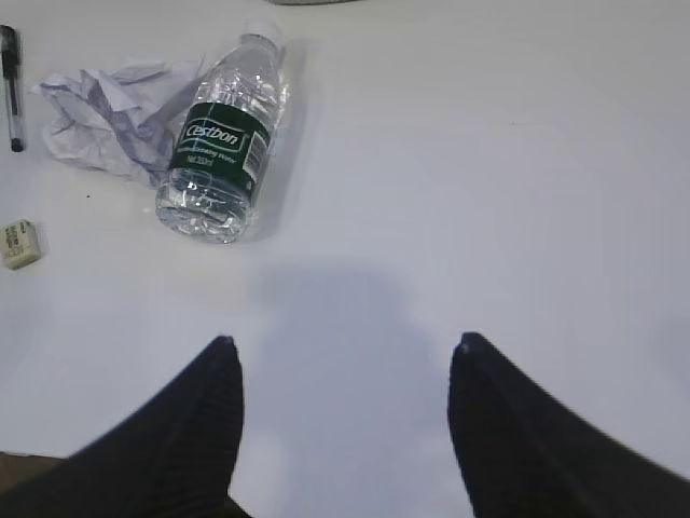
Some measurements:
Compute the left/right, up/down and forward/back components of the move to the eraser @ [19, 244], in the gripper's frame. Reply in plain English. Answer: In the end effector's own frame, reaching the eraser @ [19, 244] takes a move of 23.1 centimetres left, 9.3 centimetres down and 26.1 centimetres forward.
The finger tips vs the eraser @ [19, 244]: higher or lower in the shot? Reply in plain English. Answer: The finger tips are lower in the shot.
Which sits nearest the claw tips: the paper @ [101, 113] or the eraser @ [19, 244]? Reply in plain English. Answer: Of the paper @ [101, 113] and the eraser @ [19, 244], the one closer to the gripper's fingertips is the paper.
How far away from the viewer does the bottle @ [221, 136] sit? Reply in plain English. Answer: From the viewpoint of this photo, the bottle @ [221, 136] is 35.1 centimetres away.
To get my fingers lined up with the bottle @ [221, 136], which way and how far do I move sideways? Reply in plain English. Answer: To line the gripper up with the bottle @ [221, 136], it needs to move 7.5 centimetres left.
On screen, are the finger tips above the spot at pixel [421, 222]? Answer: No.
